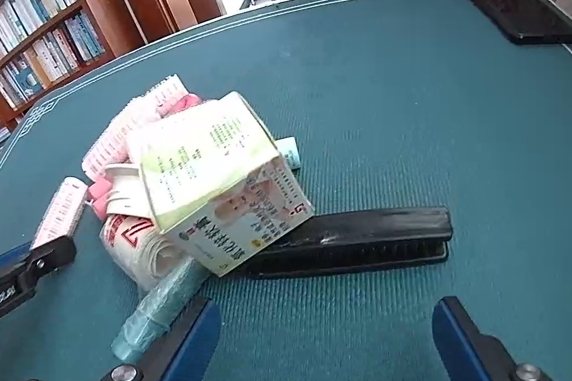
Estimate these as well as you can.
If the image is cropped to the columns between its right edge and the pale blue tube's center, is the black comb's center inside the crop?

yes

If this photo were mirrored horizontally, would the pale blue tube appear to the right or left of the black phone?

right

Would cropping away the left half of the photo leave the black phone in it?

yes

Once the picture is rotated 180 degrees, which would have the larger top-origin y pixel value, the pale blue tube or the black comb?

the black comb

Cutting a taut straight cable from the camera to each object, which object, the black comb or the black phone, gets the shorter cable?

the black comb

